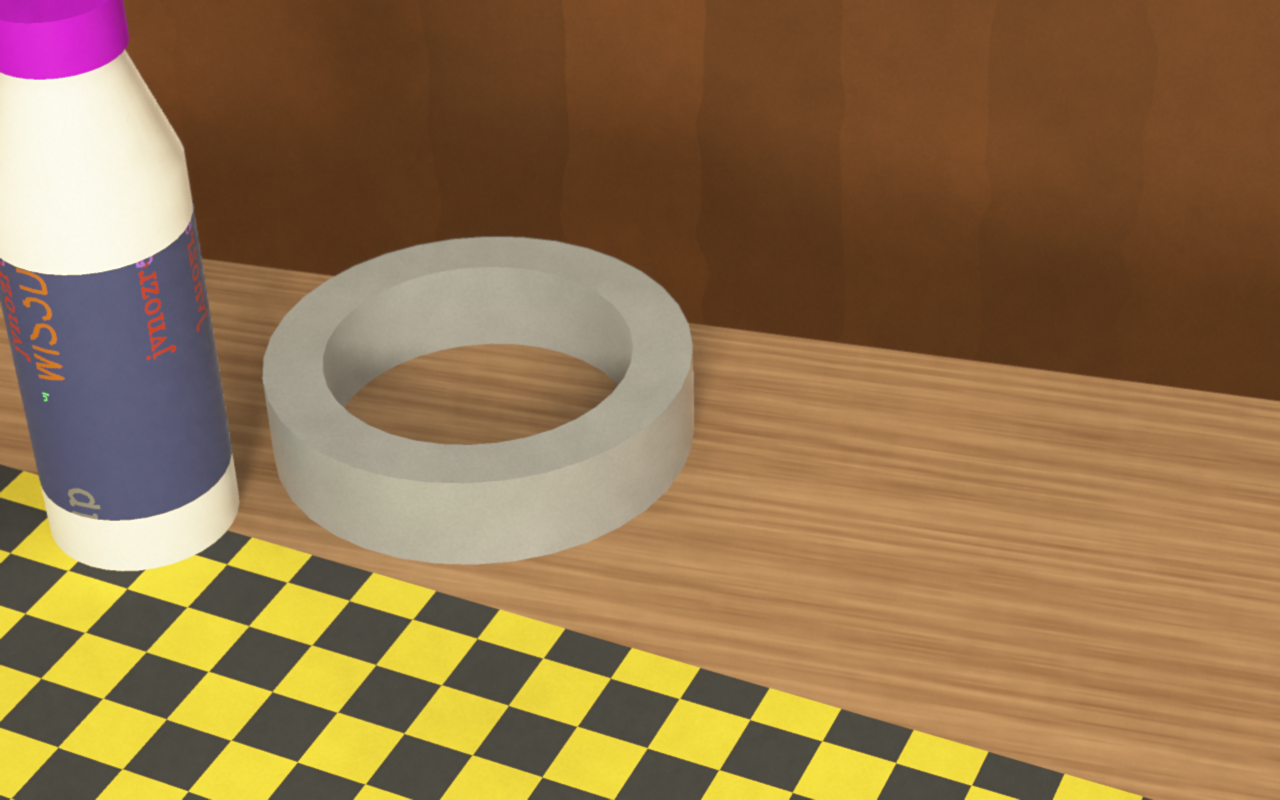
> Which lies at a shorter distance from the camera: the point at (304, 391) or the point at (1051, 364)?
point at (304, 391)
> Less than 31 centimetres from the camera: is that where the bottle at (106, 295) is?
No
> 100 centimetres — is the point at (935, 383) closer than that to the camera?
Yes
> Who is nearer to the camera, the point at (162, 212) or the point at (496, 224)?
point at (162, 212)
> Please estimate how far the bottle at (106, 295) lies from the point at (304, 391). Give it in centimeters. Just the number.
7.2
